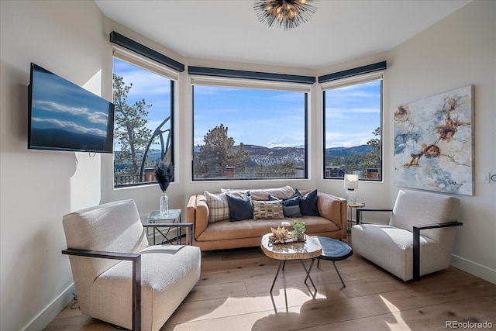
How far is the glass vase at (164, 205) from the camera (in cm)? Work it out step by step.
Endpoints: (164, 192), (164, 216)
Physical span: about 32.9 cm
Span in the image = 216 - 192 = 24 px
Focal length: about 220 px
Distance = focal length * physical span / span in the image = 220 * 32.9 / 24 = 301.6 cm
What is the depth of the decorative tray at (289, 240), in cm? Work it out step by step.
Endpoints: (268, 240), (306, 239)
Physical span: about 39.4 cm
Span in the image = sqrt((306 - 268)^2 + (240 - 239)^2) = 38 px
Distance = focal length * physical span / span in the image = 220 * 39.4 / 38 = 228.1 cm
